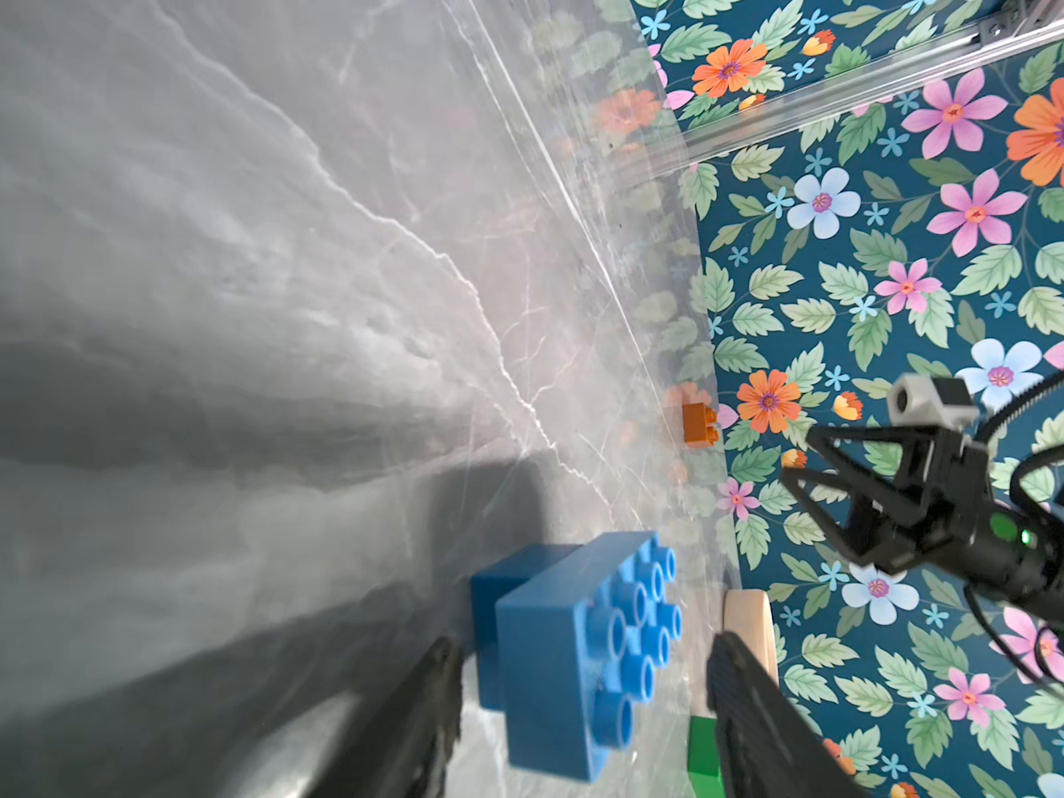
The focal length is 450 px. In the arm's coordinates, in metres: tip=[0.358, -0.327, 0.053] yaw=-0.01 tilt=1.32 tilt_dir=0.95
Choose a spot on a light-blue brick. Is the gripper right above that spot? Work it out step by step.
Light-blue brick: pixel (572, 664)
Going straight down, the gripper lands at: (595, 654)
Error right in the image: about -0.014 m
Error up in the image: about -0.001 m
Image right, in the arm's axes = (cos(yaw), sin(yaw)) = (cos(-0.01), sin(-0.01)) = (1.000, -0.010)
Image up, in the arm's axes = (-sin(yaw), cos(yaw)) = (0.010, 1.000)
Move = error right * image right + error up * image up = -0.014 * (1.000, -0.010) + (-0.001) * (0.010, 1.000) = (-0.014, -0.001) m
Goal = tip + move = (0.358, -0.327) + (-0.014, -0.001) = (0.344, -0.328) m
Distance to move = sqrt((-0.014)^2 + (-0.001)^2) = 0.014 m
Lined up (within 0.02 m)? 0.014 < 0.02, so yes
